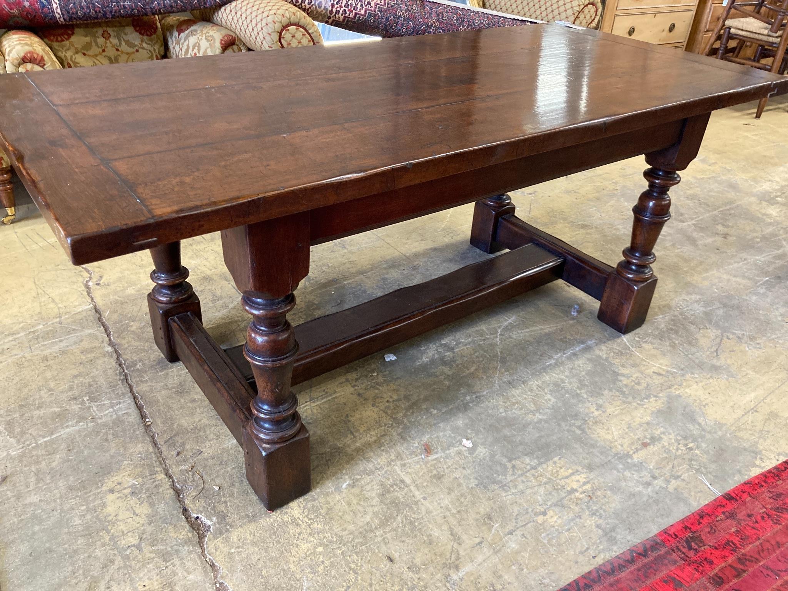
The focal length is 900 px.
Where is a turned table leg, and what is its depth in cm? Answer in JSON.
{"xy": [271, 351], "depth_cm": 219.1}
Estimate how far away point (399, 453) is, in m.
2.55
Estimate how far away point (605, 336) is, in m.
3.08
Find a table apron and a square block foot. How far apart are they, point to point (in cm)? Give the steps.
Table apron: pixel (483, 182), depth ≈ 231.0 cm
Square block foot: pixel (277, 468), depth ≈ 231.7 cm
Offset across the image ≈ 90.4 cm
Depth offset = 231.7 − 231.0 = 0.7 cm
Straight-line distance = √(offset across the image² + depth offset²) = √(90.4² + 0.7²) = 90.4 cm
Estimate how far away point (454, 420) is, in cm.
267.2
